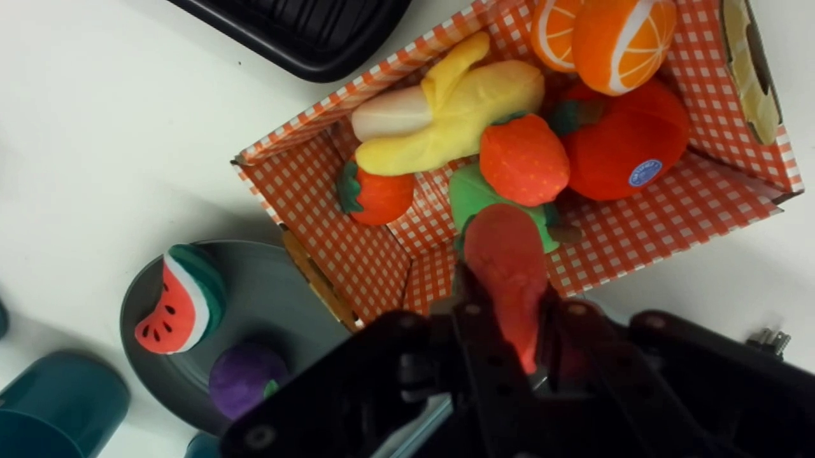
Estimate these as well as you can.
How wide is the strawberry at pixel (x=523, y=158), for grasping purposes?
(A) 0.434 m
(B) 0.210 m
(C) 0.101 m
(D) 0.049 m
(D) 0.049 m
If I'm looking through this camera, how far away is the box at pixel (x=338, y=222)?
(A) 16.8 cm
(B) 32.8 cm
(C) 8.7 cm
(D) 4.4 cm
(B) 32.8 cm
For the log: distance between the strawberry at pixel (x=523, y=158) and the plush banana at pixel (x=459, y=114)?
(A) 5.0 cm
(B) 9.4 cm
(A) 5.0 cm
